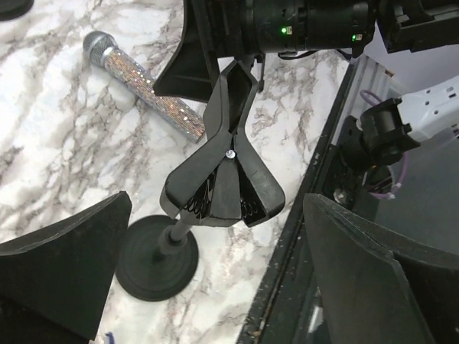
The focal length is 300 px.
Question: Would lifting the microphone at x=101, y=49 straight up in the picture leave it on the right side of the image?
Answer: no

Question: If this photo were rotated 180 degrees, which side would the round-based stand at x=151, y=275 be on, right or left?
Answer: right

